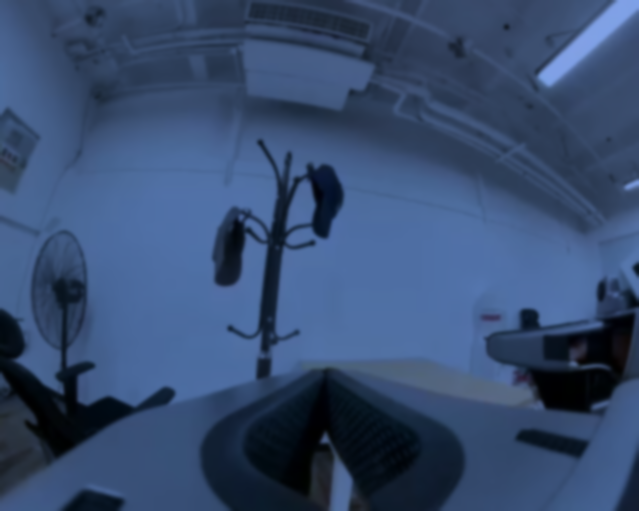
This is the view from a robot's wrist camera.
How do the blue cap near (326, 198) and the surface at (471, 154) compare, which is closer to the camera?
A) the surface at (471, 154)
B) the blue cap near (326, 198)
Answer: B)
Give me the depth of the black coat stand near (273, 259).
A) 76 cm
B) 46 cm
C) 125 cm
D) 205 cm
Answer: A)
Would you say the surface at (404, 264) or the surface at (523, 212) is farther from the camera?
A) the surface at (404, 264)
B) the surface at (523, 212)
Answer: B)
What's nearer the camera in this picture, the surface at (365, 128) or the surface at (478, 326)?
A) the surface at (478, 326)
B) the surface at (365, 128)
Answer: A)
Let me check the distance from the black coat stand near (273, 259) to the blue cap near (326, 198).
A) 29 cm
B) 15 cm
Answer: A)
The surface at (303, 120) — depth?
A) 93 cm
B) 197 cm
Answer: B)
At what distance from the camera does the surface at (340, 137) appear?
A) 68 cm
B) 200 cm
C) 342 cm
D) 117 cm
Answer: B)
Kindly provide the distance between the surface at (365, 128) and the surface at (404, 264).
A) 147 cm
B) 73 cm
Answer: A)
